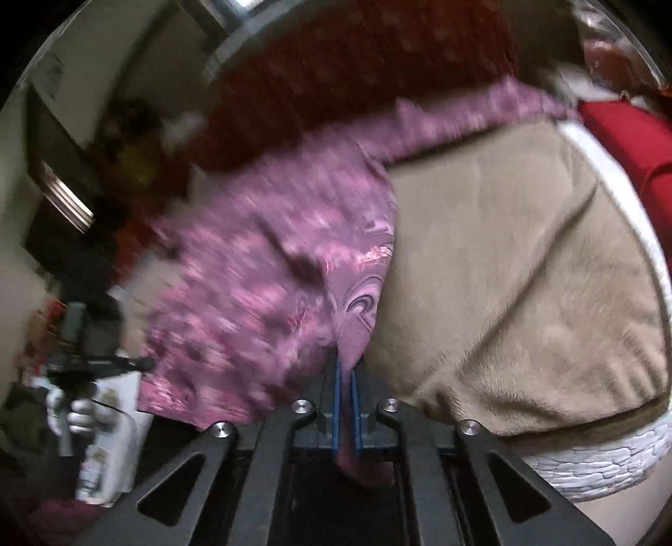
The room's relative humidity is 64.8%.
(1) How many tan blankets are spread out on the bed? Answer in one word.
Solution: One
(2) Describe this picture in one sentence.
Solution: A gripper with dark arms holds part of a purple and pink patterned cloth over a bed, with a tan blanket beside it and a cluttered room in the background.
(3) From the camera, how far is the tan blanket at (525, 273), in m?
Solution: 0.152
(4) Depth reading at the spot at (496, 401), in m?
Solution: 0.129
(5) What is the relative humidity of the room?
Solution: The room's relative humidity is 64.8%.
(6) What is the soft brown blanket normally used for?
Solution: It is normally used to keep someone warm in bed.
